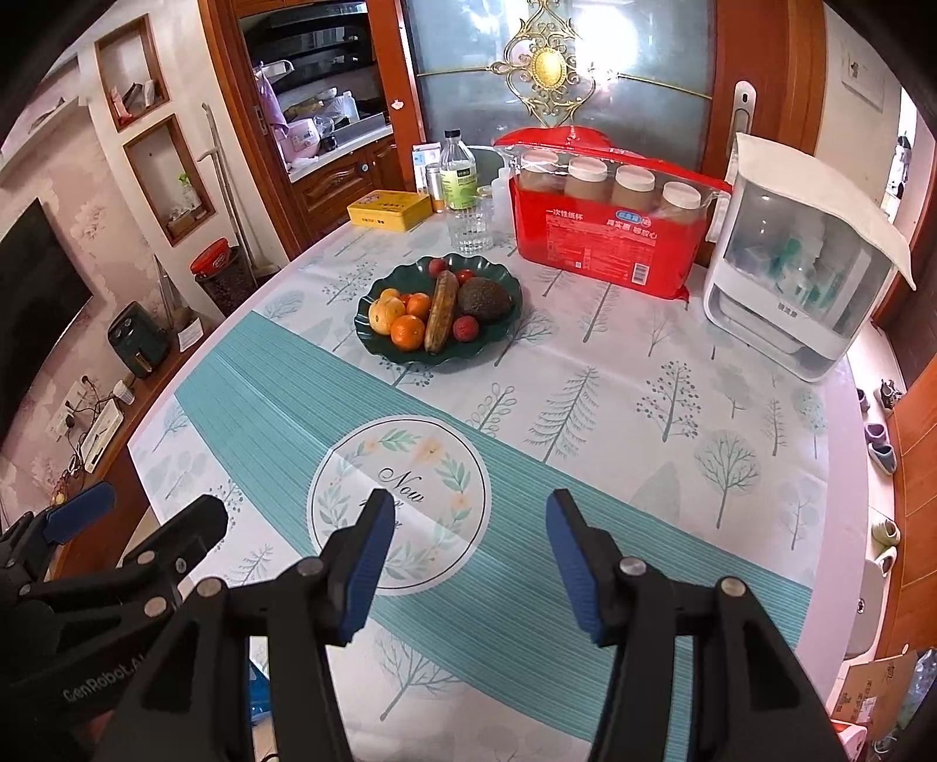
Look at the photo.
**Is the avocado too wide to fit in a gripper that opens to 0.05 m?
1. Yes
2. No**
1.

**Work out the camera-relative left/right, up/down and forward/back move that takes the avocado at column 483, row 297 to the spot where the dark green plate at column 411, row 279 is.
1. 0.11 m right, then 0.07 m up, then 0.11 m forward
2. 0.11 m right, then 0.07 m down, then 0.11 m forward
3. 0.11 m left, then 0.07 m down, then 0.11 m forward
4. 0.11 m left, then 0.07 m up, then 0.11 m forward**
4.

